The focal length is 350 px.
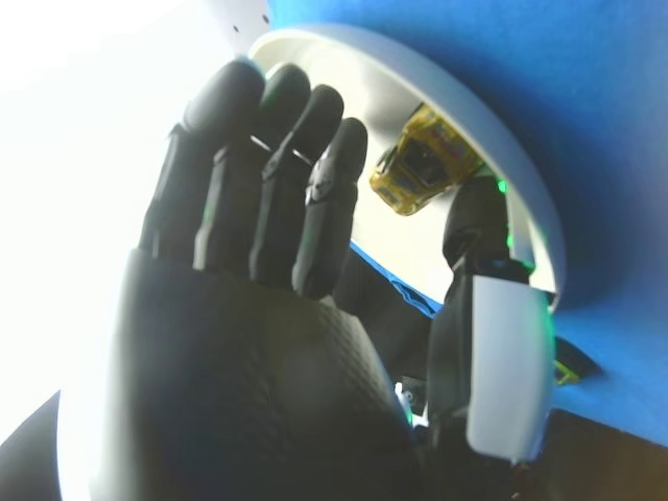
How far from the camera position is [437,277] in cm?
28.4

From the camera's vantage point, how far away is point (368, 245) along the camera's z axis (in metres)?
0.320

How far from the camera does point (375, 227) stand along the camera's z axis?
299 millimetres
